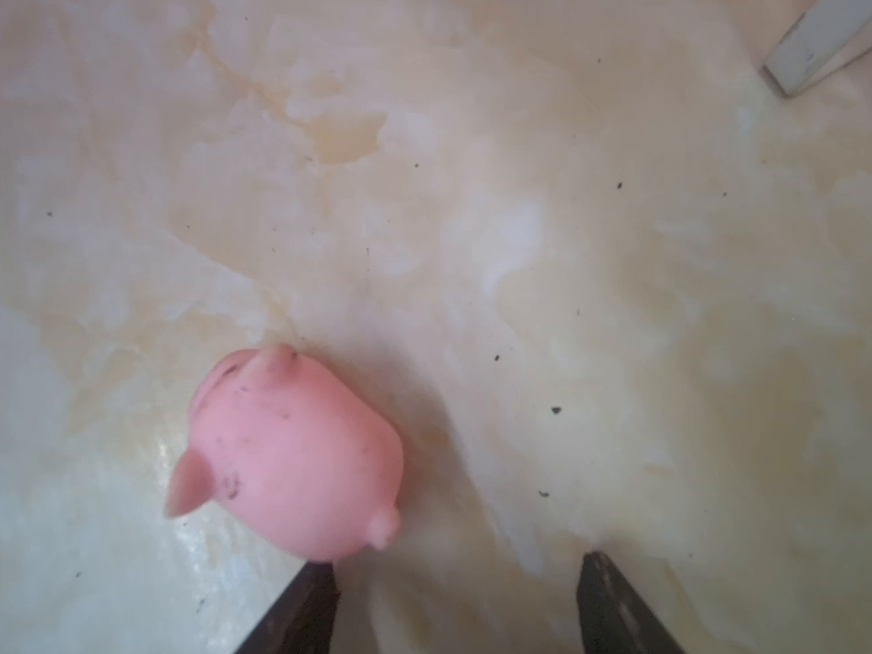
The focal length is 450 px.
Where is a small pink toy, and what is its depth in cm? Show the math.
Location: (293, 453)
Opposite edges: (189, 419), (399, 485)
Apparent size = √((399 − 189)² + (485 − 419)²) = 220 px
True size ≈ 4.2 cm
Depth = focal length × true size ÷ apparent size = 450 × 4.2 ÷ 220 = 8.6 cm
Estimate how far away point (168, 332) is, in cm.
11.0
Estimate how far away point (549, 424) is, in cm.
10.6
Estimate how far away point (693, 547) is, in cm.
10.1
